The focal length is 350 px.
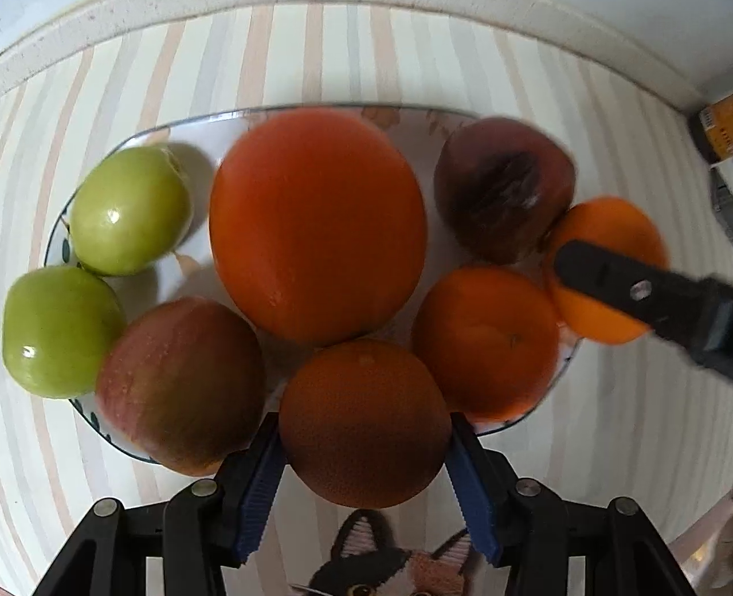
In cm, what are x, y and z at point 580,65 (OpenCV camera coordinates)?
(18.5, -20.8, 21.5)

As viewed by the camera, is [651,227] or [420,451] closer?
[420,451]

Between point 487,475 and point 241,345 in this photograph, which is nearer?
point 487,475

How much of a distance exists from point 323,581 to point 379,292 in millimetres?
171

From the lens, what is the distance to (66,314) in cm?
9.3

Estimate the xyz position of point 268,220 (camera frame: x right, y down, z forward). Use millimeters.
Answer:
(-27, -22, 93)

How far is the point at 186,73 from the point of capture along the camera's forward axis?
6.57 inches

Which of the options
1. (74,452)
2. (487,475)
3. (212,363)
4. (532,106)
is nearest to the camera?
(487,475)

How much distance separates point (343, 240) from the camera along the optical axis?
94 millimetres

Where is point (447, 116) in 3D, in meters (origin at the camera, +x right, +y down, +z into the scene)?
(0.041, -0.094, 0.162)

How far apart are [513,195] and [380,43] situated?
15.3 cm

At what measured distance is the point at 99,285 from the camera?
11.0 cm

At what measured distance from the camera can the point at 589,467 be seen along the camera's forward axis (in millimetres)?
181

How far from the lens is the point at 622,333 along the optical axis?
0.12 m

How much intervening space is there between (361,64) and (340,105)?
0.123 ft

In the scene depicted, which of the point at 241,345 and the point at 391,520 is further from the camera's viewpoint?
the point at 391,520

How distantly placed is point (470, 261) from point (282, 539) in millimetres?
175

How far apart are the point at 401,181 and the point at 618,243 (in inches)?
3.49

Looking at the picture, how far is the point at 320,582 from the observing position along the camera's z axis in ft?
0.49

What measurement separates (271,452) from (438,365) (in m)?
0.07

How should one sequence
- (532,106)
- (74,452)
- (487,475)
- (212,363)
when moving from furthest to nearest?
(532,106), (74,452), (212,363), (487,475)

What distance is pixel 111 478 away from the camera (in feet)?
0.46

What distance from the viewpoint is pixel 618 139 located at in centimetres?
21.1
